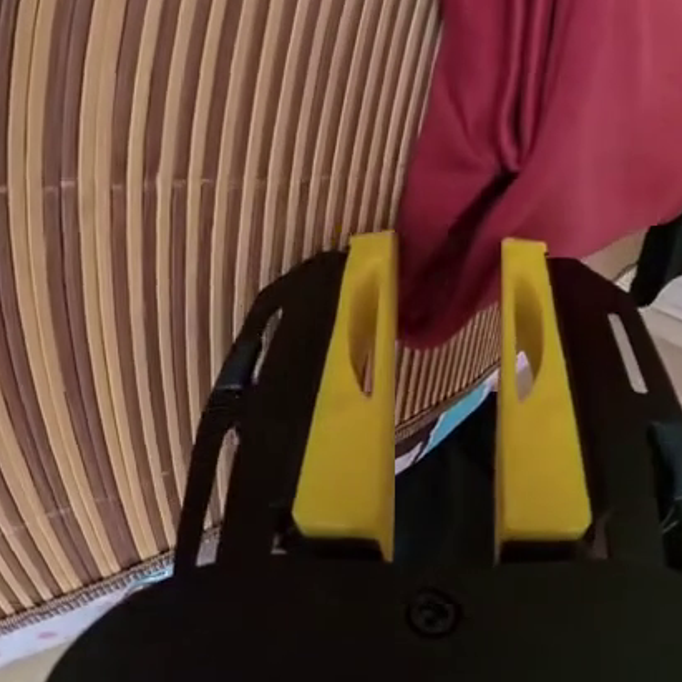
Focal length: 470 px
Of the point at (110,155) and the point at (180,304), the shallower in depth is the point at (110,155).
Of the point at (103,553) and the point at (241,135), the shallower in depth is the point at (241,135).
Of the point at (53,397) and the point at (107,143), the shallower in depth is the point at (107,143).
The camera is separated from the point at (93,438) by 14.6 cm.
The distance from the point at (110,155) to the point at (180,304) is 5.1 cm.
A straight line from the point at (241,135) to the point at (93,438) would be 10.6 cm long.
